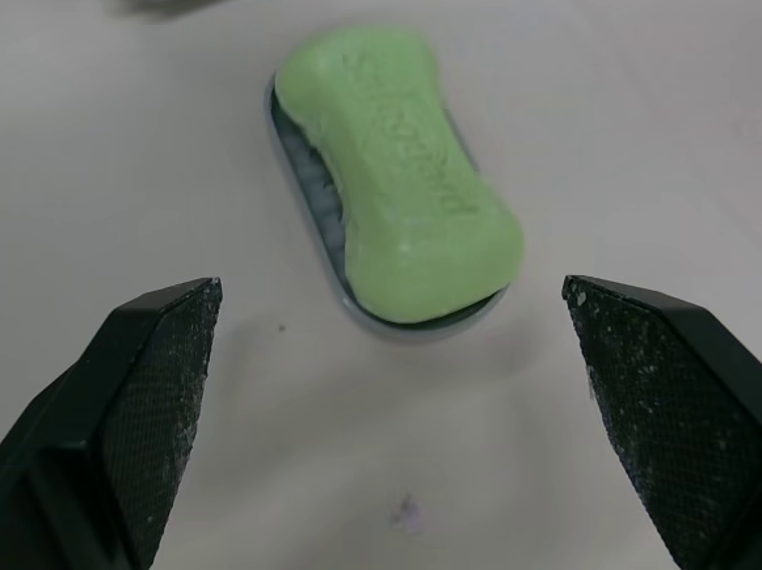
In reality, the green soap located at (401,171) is 1.9 inches wide.
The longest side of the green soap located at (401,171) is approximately 3.5 inches.
